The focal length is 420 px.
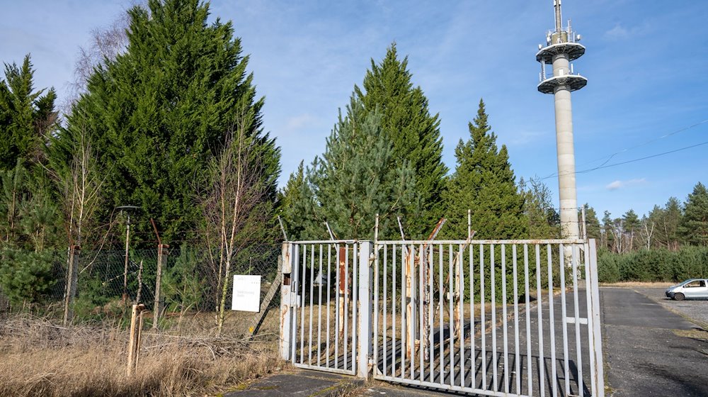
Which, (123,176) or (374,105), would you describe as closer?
(123,176)

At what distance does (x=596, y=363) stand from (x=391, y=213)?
7501 mm

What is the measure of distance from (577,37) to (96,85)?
44503 mm

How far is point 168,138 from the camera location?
13305 mm

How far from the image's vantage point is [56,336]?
636cm

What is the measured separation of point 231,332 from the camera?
298 inches

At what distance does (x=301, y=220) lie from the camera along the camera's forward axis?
12.4 metres

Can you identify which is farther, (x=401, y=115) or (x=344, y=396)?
(x=401, y=115)

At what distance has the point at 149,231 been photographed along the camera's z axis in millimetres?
12438

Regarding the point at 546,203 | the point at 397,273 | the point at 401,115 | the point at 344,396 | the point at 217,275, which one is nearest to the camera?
the point at 344,396

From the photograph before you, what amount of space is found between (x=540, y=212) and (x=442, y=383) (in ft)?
103

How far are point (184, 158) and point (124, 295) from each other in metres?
5.72

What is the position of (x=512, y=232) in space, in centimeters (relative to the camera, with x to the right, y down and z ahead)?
(725, 157, 1941)

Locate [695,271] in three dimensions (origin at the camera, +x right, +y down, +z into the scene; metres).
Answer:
(30.97, 6.58, 38.41)

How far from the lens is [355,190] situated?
11.1 metres

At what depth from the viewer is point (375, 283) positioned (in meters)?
6.00

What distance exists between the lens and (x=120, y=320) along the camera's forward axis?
302 inches

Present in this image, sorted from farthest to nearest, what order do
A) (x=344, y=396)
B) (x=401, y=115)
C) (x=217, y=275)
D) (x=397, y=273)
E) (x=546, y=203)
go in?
(x=546, y=203) → (x=401, y=115) → (x=397, y=273) → (x=217, y=275) → (x=344, y=396)

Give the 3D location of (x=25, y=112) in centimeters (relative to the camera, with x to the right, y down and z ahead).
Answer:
(-1404, -368, 1812)

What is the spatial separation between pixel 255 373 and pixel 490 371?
3.77m

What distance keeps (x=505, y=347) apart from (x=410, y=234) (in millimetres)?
9224

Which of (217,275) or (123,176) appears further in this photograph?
(123,176)

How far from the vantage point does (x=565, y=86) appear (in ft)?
136
